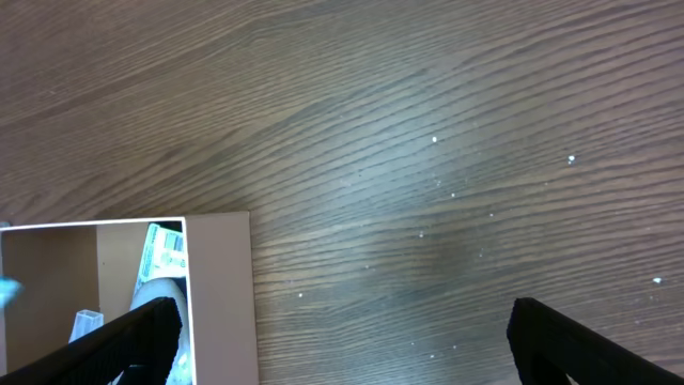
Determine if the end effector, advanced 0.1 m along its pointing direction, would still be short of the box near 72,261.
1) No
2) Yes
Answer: 2) Yes
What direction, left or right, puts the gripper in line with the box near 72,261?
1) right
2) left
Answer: 2) left
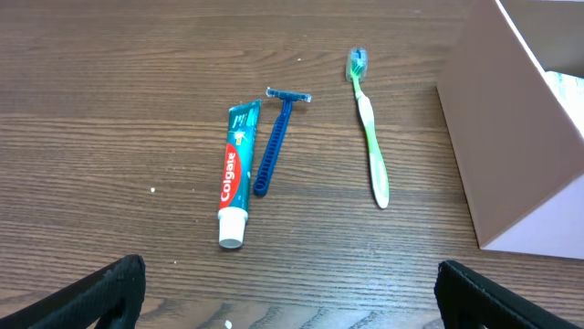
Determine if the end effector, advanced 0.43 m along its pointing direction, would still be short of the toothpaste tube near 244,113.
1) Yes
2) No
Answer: 2) No
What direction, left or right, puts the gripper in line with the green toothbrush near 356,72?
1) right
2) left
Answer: 1) right
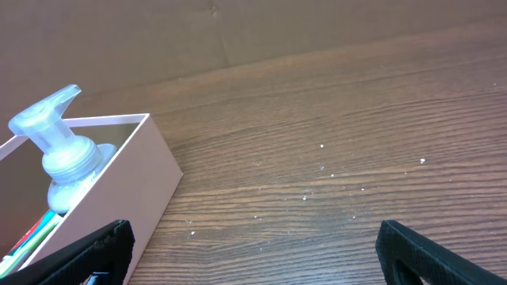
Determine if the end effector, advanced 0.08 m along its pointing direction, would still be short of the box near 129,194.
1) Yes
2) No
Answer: 1) Yes
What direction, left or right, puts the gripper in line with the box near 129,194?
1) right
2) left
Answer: 2) left
